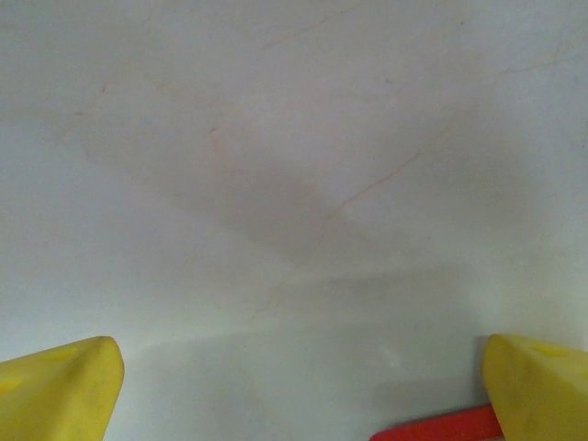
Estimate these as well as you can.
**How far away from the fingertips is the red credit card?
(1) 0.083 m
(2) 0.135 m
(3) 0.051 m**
(3)

